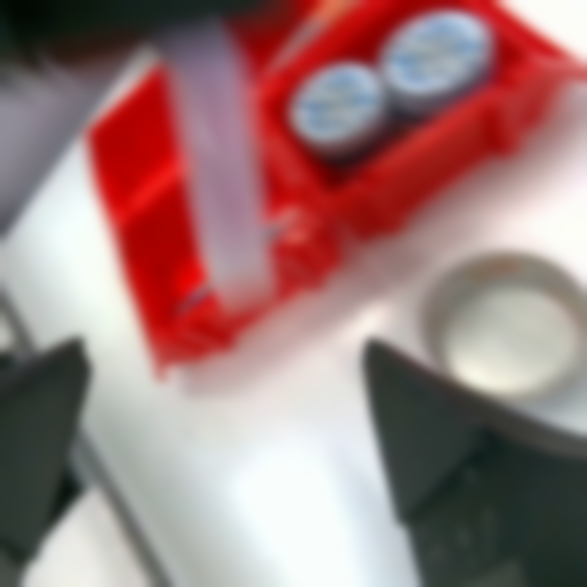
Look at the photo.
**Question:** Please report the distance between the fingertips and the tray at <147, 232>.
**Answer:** Measured at the fingertips, my distance to the tray at <147, 232> is 27.1 cm.

